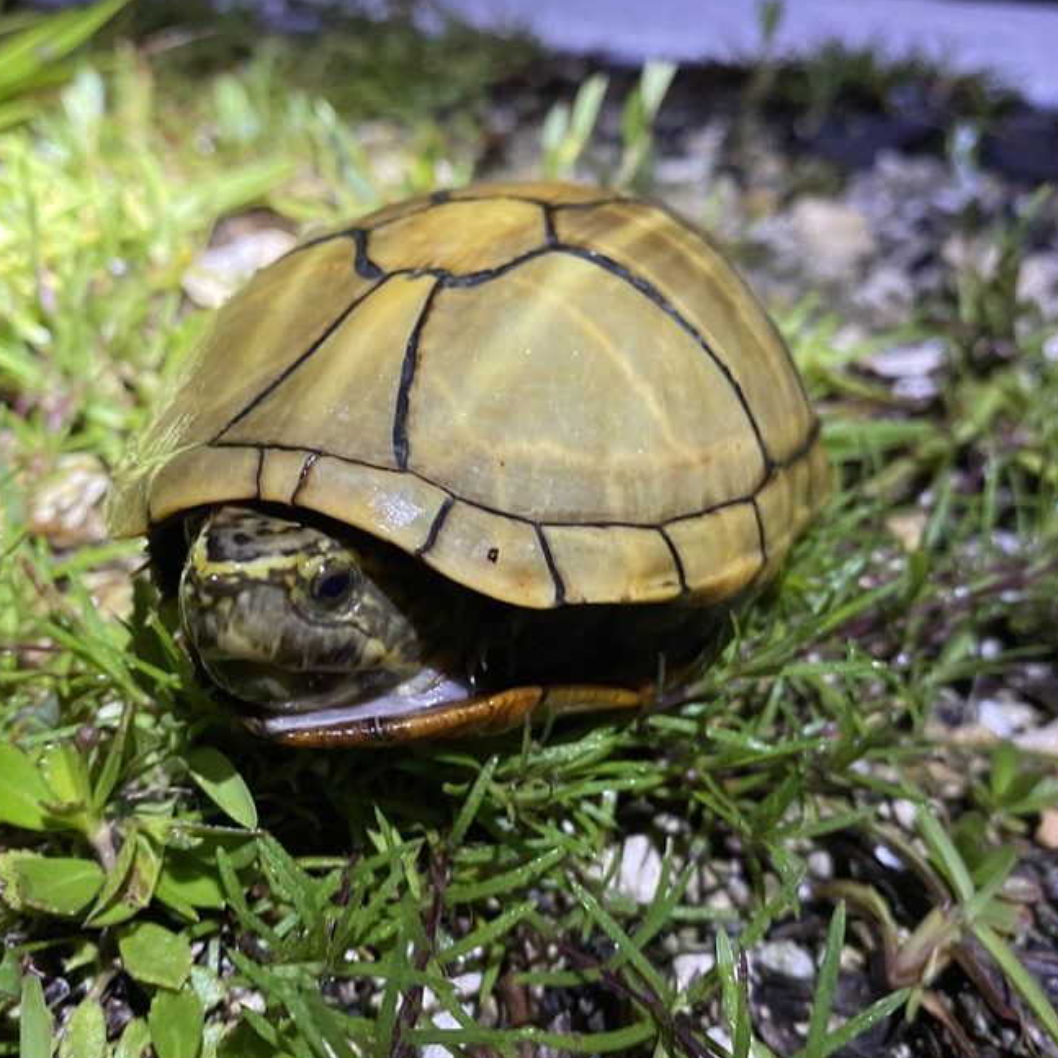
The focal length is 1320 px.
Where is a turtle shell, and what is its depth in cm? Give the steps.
Position in the image: (504, 399)
Edge pixels: (177, 378), (815, 424)
Apparent size = sqrt((815 - 177)**2 + (424 - 378)**2) = 640 px
Real size ~ 8.8 cm
Distance = focal length * real size / apparent size = 1320 * 8.8 / 640 = 18.2 cm
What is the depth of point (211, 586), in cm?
16.2
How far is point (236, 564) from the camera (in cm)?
16.3
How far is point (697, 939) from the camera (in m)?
0.187
